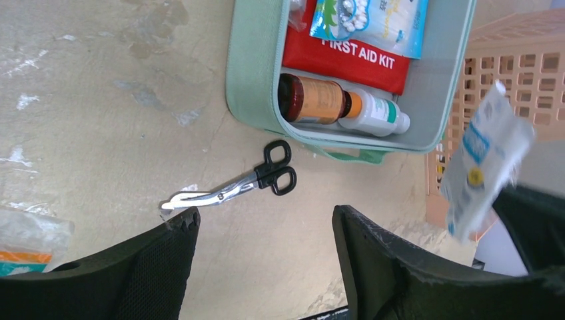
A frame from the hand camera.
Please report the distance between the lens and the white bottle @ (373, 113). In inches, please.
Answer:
12 in
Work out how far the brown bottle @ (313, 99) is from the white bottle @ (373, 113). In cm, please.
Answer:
9 cm
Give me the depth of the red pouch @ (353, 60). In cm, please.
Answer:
32 cm
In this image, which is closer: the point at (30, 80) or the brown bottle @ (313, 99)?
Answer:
the point at (30, 80)
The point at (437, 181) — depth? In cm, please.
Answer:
49 cm
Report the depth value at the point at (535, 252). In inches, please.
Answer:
7 in
